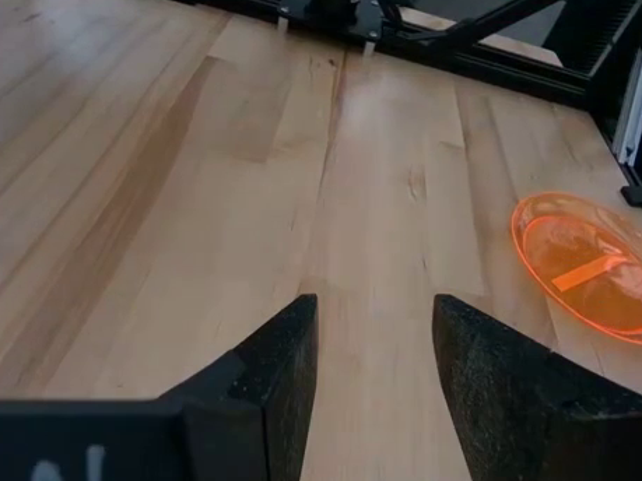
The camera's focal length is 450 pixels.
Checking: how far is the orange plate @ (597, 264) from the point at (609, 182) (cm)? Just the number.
15.0
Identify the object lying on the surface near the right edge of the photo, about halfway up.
It is a see-through orange, rounded flat item with a bright rim.
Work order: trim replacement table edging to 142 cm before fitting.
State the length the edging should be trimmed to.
142 cm
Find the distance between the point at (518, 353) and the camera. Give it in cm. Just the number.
7.3
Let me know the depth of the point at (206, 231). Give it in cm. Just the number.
31.2
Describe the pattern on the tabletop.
Wood grain in long, joined strips
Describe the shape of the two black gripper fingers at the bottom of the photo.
Angular, tapered wedges
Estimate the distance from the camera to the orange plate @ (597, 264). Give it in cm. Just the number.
37.3
